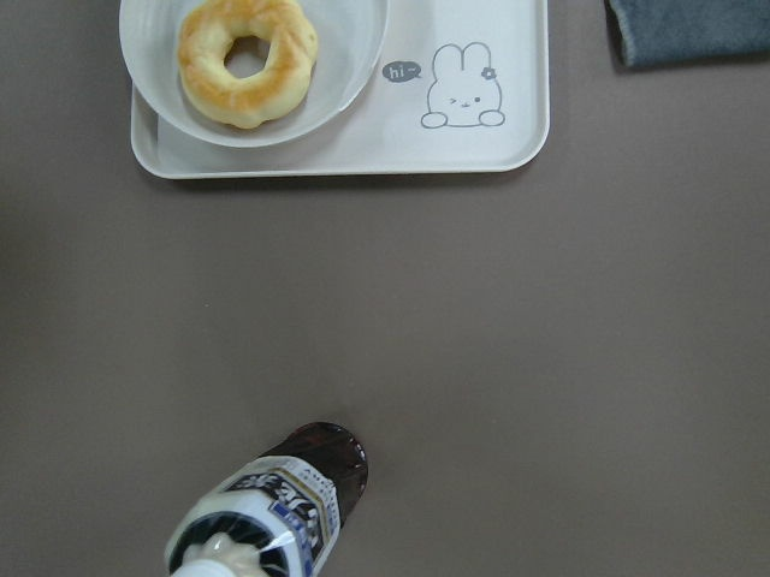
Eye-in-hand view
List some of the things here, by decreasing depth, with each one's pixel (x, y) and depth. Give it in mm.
1. white plate: [351, 33]; 413 mm
2. white tray: [456, 85]; 406 mm
3. ring-shaped bread: [207, 34]; 397 mm
4. blue cloth: [652, 31]; 380 mm
5. dark plastic bottle: [283, 513]; 233 mm

